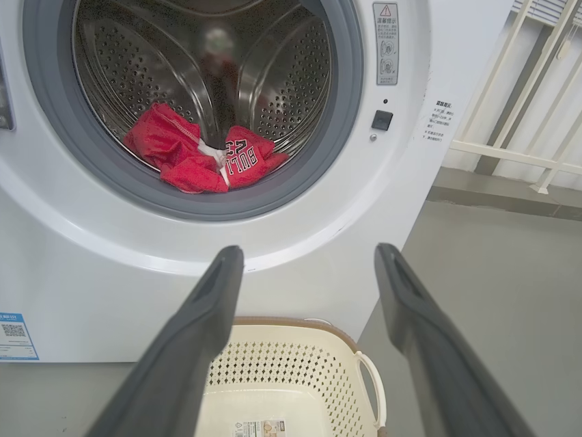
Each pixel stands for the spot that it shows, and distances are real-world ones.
<question>Give me the direct distance from pixel (242, 314) to pixel (248, 372). A rough figure will do.</question>
<answer>123 mm</answer>
<question>Checking: how far is pixel (248, 372) from my camera right now? A rough figure will do.</question>
<answer>565 mm</answer>
<question>Which of these is closer to the viewer: pixel (253, 264) or pixel (373, 140)?</question>
<answer>Pixel (373, 140)</answer>
<question>Depth-wise, which is further back, pixel (34, 257) or pixel (60, 56)?</question>
<answer>Pixel (34, 257)</answer>
<question>Could you estimate how far pixel (167, 267) is from the camera? A rough figure will do.</question>
<answer>455 mm</answer>
<question>Between pixel (373, 140) and pixel (60, 56), what's the distance? A rough figure will do.</question>
<answer>344 mm</answer>
<question>What is the distance between pixel (34, 257) and pixel (167, 267), measured point to point? A rough figure will do.</question>
<answer>154 mm</answer>
<question>How far does pixel (242, 314) lie from the point of view of this shot? A rough figure will do.</question>
<answer>517 mm</answer>
